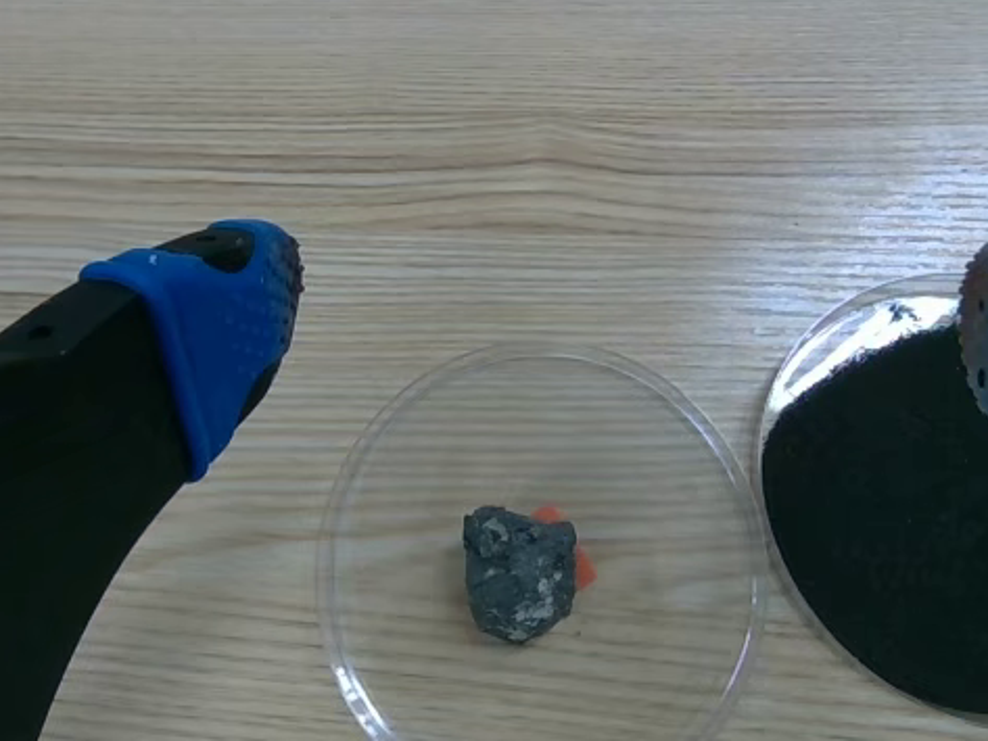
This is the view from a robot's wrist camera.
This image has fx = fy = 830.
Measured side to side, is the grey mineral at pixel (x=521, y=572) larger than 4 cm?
No

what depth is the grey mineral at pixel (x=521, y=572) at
158 mm

